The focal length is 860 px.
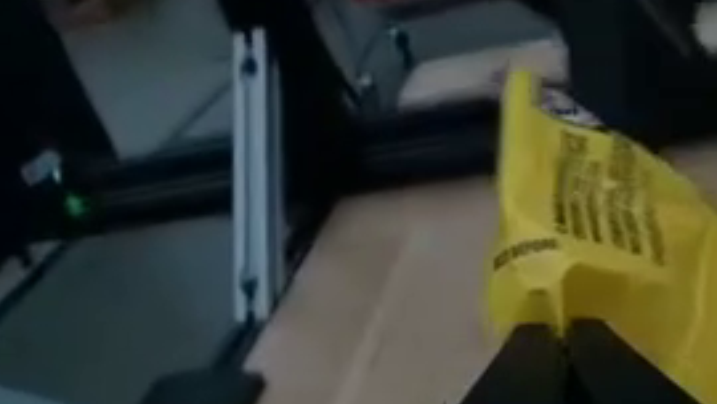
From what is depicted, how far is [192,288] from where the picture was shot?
485 mm

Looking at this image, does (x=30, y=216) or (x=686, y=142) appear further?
(x=30, y=216)

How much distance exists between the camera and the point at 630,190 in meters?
0.116

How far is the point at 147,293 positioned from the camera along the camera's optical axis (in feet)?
1.636

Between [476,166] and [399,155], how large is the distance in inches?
1.86

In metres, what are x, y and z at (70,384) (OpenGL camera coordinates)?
(-0.143, -0.091, -0.449)

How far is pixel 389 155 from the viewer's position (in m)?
0.503

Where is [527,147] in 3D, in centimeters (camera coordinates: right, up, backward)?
(2.3, 0.7, -11.7)

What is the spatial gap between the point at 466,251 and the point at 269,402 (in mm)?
119

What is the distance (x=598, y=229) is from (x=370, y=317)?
0.985 feet

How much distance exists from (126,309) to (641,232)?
417mm

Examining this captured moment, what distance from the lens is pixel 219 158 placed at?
0.577m

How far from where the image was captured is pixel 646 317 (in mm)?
109

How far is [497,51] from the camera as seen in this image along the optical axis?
2.037 feet

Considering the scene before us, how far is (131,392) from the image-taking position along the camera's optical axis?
0.419 metres

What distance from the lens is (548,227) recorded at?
0.358 ft

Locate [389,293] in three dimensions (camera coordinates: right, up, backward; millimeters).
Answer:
(16, -44, -415)

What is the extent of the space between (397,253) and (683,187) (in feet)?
1.074

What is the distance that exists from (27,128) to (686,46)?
52.0cm
